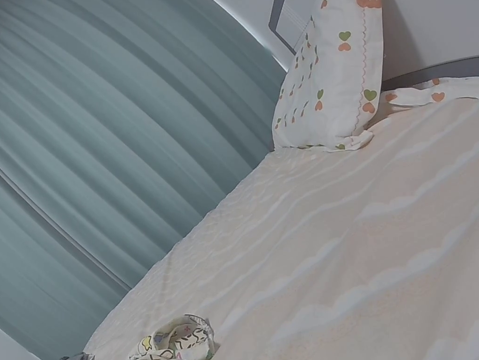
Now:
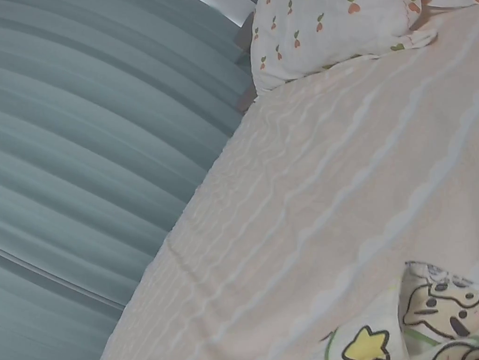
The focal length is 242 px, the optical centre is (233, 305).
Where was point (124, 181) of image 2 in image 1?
[156, 185]
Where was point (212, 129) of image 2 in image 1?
[239, 159]
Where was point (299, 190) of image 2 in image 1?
[220, 252]
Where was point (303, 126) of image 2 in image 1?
[258, 199]
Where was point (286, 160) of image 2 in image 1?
[235, 224]
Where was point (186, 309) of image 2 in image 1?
[149, 307]
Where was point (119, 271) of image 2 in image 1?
[135, 257]
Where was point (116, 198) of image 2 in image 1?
[146, 197]
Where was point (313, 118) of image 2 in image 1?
[264, 196]
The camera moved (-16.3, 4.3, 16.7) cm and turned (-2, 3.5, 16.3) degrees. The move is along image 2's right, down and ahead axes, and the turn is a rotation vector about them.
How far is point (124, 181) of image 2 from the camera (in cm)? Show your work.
In image 1: (156, 185)
Lens distortion: too large to triangulate
Depth ≈ 109.1 cm
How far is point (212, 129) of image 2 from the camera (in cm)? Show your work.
In image 1: (239, 159)
Lens distortion: too large to triangulate
Depth ≈ 104.8 cm
